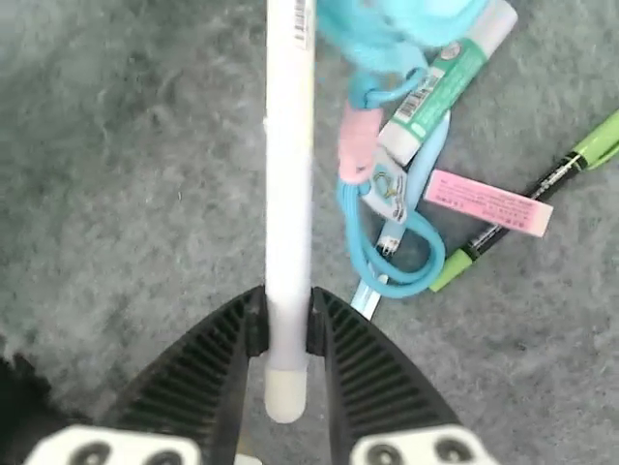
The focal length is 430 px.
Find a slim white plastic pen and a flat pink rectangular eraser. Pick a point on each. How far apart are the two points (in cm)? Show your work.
Slim white plastic pen: at (288, 174), depth ≈ 12.2 cm
Flat pink rectangular eraser: at (488, 202), depth ≈ 21.2 cm
Difference across the image ≈ 9.1 cm
Depth difference = 21.2 - 12.2 = 9.0 cm
Distance = √(difference across the image² + depth difference²) = √(9.1² + 9.0²) = 12.8 cm
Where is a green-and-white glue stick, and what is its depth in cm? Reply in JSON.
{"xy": [445, 78], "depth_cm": 20.1}
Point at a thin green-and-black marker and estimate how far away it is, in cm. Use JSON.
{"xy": [580, 156], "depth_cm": 22.3}
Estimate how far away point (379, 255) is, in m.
0.225
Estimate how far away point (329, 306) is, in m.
0.124
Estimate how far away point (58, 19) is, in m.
0.196
